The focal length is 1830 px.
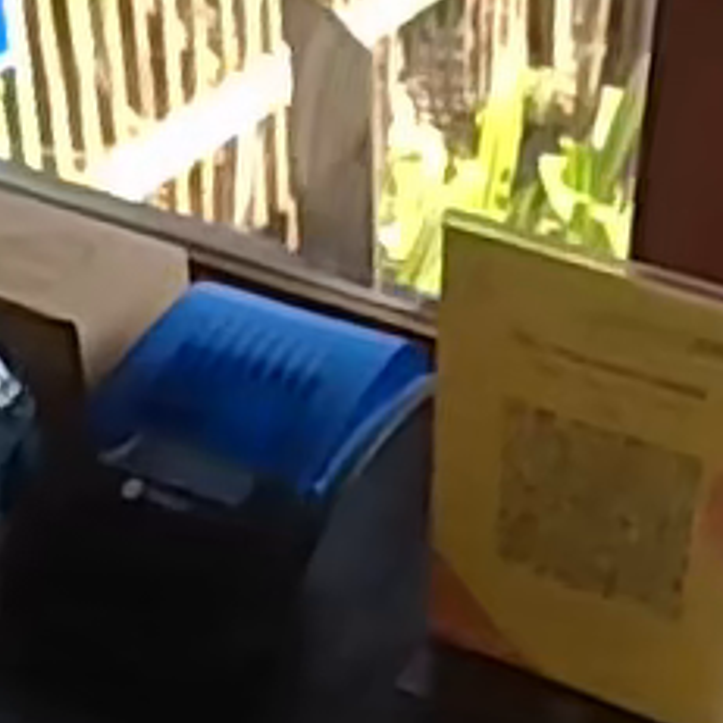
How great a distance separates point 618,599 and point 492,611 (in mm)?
60

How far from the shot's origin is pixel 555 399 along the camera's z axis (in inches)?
27.90

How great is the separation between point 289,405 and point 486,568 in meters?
0.112

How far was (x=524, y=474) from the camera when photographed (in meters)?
0.733

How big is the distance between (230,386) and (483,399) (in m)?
0.135

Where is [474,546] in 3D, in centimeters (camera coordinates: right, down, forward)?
(4.7, 7.7, 76.3)

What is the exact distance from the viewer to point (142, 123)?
2.753 metres

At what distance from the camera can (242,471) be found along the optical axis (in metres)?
0.773

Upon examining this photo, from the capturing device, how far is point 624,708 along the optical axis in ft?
2.500

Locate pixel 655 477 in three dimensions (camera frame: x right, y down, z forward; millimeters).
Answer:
(114, 45, 703)

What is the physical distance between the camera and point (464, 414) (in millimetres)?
735

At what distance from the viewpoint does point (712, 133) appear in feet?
2.822

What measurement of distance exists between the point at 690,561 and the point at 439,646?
0.438ft

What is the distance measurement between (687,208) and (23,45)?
164.6 cm

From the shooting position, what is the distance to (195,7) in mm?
2777

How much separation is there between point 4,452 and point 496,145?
2096mm

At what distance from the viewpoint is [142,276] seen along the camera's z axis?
0.873 m

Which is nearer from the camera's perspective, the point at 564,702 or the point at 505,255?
the point at 505,255

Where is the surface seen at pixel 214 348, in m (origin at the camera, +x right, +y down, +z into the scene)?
(-0.064, -0.005, 0.818)
